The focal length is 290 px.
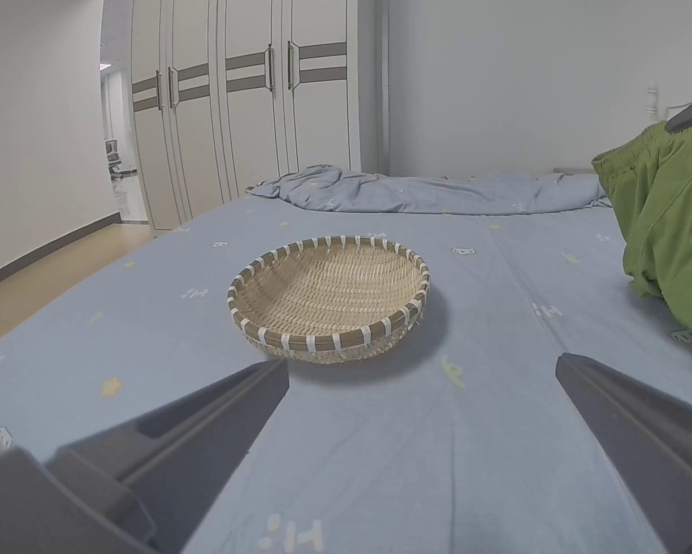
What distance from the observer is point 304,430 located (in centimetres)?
29.8

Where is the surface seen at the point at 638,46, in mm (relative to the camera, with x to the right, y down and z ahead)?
(1534, -1220, 738)

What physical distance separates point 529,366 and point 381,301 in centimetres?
23.7

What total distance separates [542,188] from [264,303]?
0.934 m

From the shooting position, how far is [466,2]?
1169 mm

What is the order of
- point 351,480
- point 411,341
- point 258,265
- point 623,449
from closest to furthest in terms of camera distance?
point 623,449
point 351,480
point 411,341
point 258,265

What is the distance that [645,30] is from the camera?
636 millimetres

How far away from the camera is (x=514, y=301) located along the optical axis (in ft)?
1.394

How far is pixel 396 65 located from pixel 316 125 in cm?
71.9

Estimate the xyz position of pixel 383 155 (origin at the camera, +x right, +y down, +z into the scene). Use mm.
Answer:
(225, -791, 1802)

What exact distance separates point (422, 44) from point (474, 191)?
1.237 m

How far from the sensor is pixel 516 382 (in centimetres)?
29.8

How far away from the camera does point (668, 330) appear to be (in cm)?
27.2

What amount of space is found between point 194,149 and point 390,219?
139.9cm

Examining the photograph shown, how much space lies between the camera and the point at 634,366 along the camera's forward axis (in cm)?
25.2

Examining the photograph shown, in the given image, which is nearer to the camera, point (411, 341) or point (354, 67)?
point (411, 341)

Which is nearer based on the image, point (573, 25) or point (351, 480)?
point (351, 480)

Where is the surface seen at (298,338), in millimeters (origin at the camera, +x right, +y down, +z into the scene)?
(-49, 63, 307)

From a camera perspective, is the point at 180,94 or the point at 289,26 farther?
the point at 180,94

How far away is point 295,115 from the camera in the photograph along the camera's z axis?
134.5cm

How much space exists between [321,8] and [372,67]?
50.1 cm

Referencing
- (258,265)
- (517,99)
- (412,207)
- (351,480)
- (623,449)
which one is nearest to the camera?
(623,449)

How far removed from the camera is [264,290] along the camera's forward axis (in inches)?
18.85
